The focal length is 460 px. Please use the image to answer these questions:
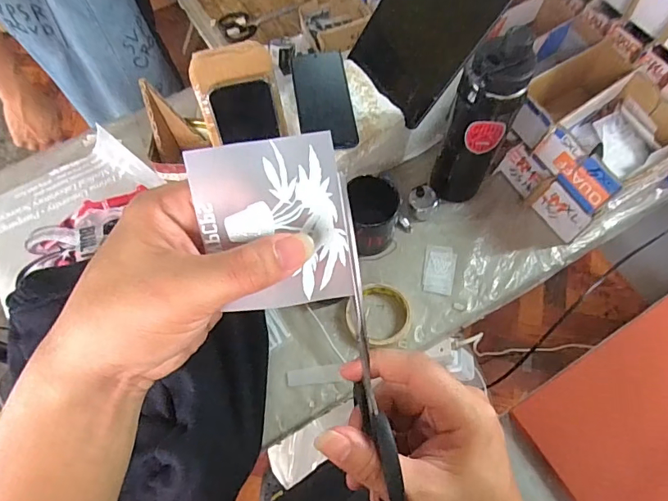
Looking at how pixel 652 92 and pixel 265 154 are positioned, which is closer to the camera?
pixel 265 154

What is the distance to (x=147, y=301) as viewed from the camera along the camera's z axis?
7.65 inches

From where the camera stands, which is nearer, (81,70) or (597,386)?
(597,386)

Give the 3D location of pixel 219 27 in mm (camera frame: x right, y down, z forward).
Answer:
(-236, -459, 964)

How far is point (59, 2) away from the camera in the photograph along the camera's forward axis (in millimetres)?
874

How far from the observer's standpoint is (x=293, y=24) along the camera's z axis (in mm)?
990

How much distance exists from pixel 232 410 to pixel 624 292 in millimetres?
1446

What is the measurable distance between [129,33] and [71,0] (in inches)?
5.36

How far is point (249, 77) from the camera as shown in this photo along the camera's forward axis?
591mm

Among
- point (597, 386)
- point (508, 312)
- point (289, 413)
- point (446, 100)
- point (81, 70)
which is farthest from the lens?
point (508, 312)

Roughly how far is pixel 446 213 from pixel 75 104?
898 millimetres

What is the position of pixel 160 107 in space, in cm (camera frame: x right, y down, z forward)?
(-24.6, -20.3, 66.2)

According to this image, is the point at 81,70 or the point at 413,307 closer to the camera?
the point at 413,307

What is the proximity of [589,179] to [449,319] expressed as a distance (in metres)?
0.266

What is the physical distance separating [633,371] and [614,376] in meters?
0.020

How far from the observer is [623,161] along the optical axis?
0.653m

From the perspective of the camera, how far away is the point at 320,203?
225mm

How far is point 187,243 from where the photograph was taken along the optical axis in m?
0.217

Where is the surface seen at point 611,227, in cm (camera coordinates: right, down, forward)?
(44.5, -3.6, 72.9)

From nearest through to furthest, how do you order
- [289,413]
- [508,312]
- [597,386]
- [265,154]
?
[265,154] < [597,386] < [289,413] < [508,312]

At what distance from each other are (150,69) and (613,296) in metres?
1.552

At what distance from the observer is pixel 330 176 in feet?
0.733

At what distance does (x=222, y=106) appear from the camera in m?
0.596
